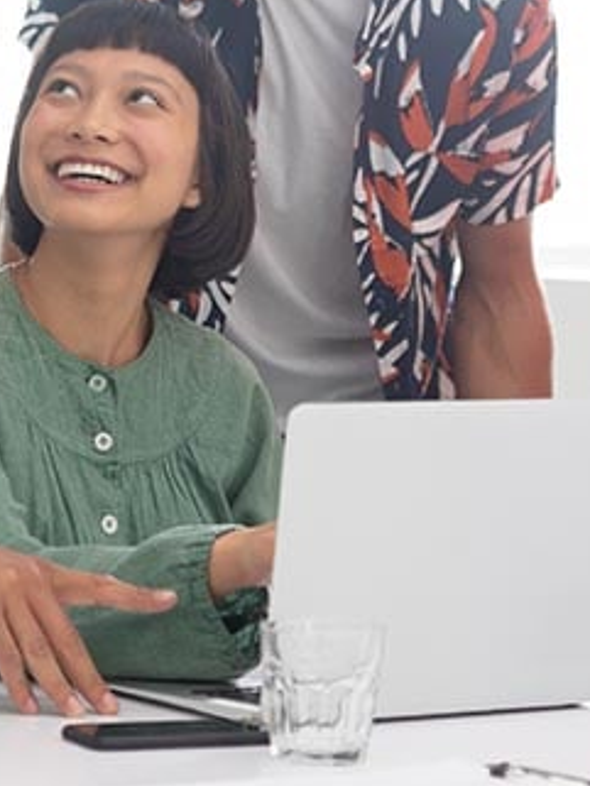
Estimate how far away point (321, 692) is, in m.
3.165
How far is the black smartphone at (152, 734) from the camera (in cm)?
322.8
